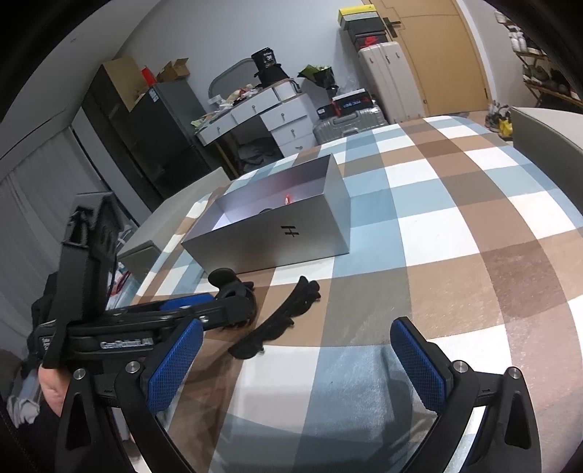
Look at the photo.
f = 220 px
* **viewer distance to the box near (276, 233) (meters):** 0.199
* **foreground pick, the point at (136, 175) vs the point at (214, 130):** point at (214, 130)
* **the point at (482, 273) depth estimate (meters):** 0.120
